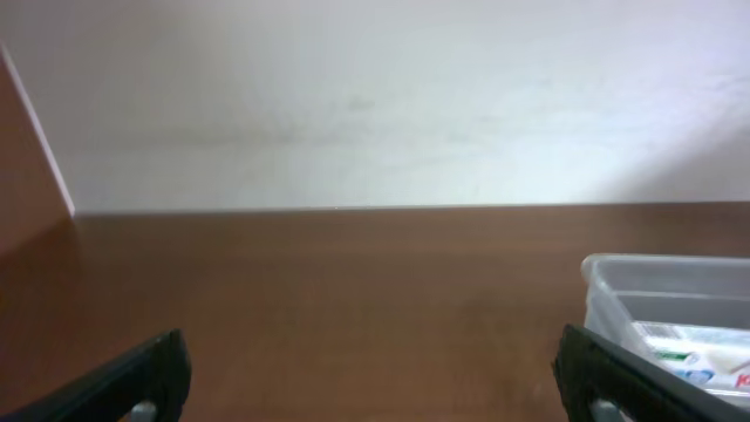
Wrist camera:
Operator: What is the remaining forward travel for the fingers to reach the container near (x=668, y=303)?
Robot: 16.1 cm
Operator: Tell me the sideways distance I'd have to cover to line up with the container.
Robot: right by 22.7 cm
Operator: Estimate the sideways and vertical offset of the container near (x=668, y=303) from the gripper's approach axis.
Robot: right by 22.7 cm, down by 12.0 cm
